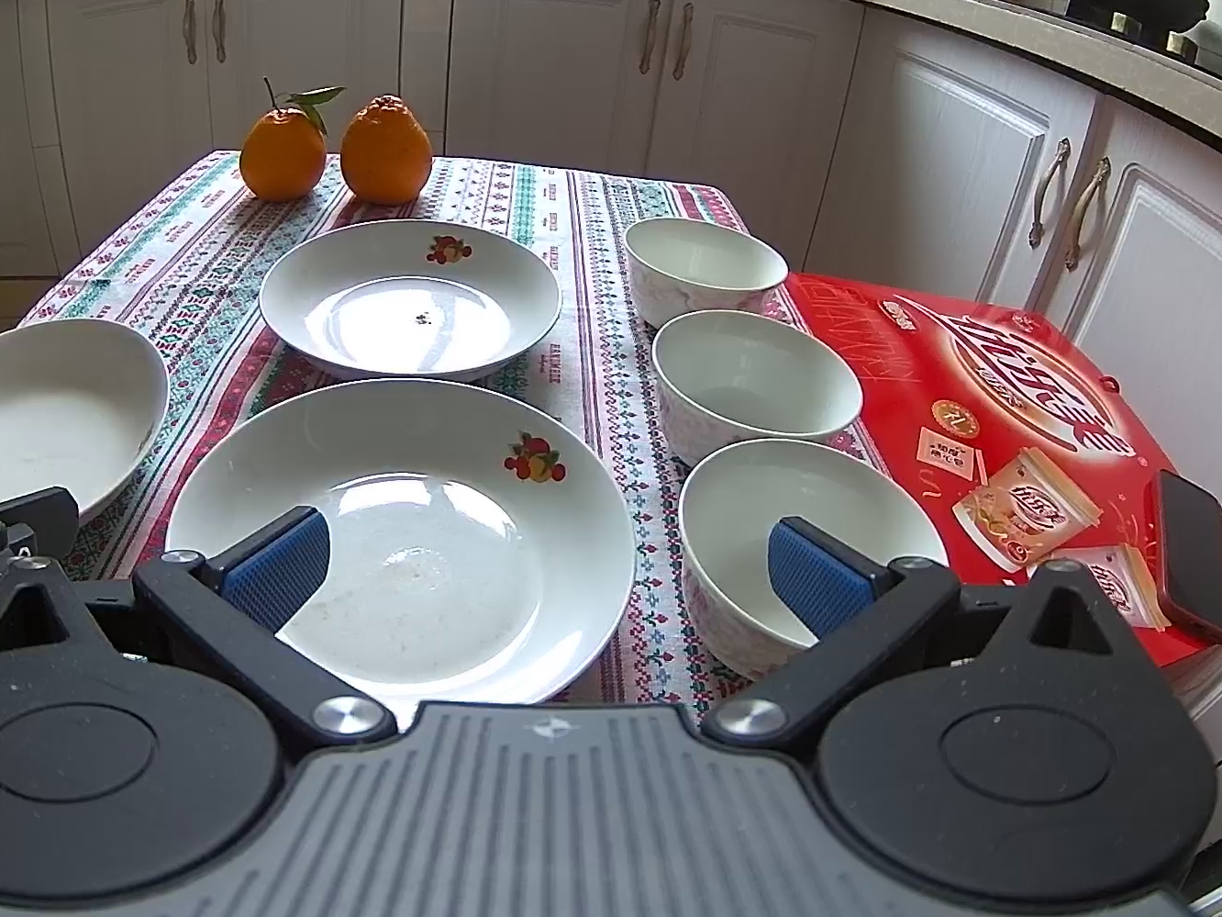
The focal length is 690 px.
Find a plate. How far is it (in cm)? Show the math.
Pixel: (388, 296)
Edge pixels: (260, 295), (559, 302)
Apparent size = √((559 − 260)² + (302 − 295)²) = 299 px
Physical size ≈ 18.0 cm
Distance from the camera = focal length × physical size / apparent size = 690 × 18.0 / 299 = 41.5 cm
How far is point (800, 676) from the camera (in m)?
0.063
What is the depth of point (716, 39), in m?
1.099
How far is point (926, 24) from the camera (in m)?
0.876
